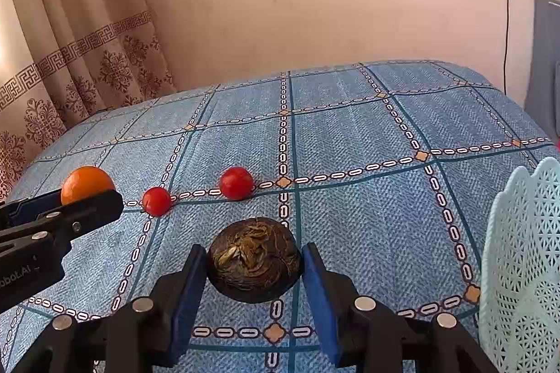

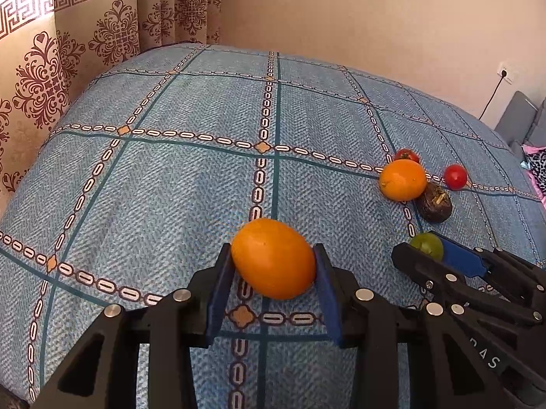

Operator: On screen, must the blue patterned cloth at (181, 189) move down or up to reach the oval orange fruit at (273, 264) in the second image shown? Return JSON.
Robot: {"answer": "down"}
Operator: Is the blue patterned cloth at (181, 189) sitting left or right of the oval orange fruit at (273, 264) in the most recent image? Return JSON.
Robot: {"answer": "left"}
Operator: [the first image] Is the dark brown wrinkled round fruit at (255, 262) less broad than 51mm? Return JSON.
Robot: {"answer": true}
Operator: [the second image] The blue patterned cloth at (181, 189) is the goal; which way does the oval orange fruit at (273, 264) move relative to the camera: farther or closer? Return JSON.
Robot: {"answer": "farther"}
